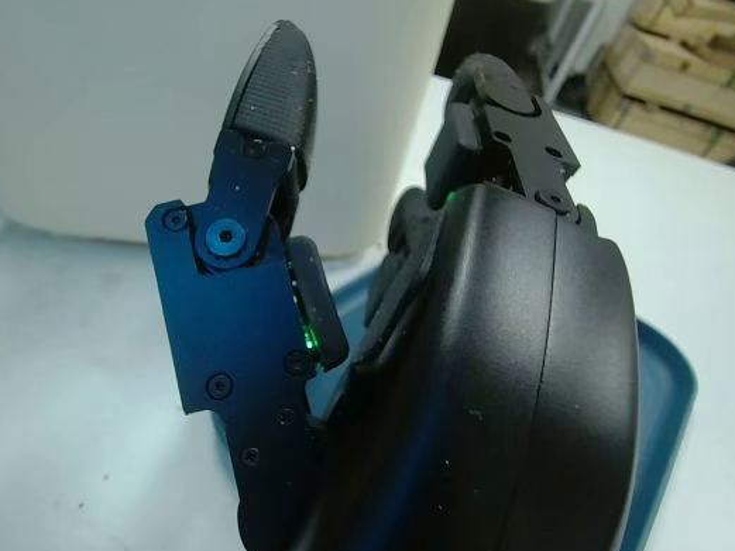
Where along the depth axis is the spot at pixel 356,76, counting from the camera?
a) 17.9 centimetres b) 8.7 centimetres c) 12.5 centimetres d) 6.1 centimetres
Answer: a
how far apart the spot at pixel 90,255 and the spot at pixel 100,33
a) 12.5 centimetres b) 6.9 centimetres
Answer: a
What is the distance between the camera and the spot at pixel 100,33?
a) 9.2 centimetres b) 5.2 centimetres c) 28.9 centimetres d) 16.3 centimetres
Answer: d
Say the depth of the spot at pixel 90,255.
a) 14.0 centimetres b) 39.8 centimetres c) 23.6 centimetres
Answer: c
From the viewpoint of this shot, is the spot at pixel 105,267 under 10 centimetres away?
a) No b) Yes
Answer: a
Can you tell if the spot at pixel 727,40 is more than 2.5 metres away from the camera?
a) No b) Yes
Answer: a
